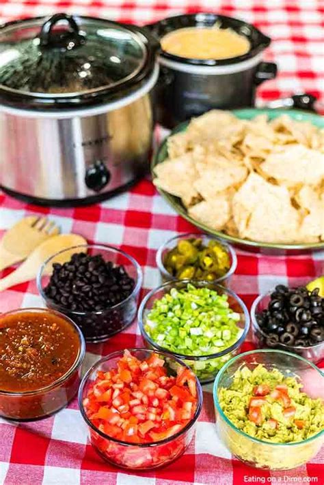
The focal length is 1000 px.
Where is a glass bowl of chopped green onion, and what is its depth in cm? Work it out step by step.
Position in the image: (194, 323)
Edges: (141, 304), (243, 341)
Apparent size = sqrt((243 - 141)^2 + (341 - 304)^2) = 109 px
True size: about 11.4 cm
Depth = focal length * true size / apparent size = 1000 * 11.4 / 109 = 104.6 cm
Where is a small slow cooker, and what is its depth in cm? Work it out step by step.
Position in the image: (208, 74)
Edges: (155, 95), (270, 41)
Apparent size = sqrt((270 - 155)^2 + (95 - 41)^2) = 127 px
True size: about 17.7 cm
Depth = focal length * true size / apparent size = 1000 * 17.7 / 127 = 139.4 cm
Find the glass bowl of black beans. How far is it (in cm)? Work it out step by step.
Position in the image: (93, 288)
Edges: (42, 265), (137, 308)
Apparent size = sqrt((137 - 42)^2 + (308 - 265)^2) = 104 px
True size: about 11.4 cm
Depth = focal length * true size / apparent size = 1000 * 11.4 / 104 = 109.6 cm
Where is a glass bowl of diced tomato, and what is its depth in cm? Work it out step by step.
Position in the image: (140, 407)
Edges: (106, 357), (174, 459)
Apparent size = sqrt((174 - 106)^2 + (459 - 357)^2) = 123 px
True size: about 11.8 cm
Depth = focal length * true size / apparent size = 1000 * 11.8 / 123 = 95.9 cm
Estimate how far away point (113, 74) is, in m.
1.228
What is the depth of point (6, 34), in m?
1.298
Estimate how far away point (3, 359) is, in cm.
99.9
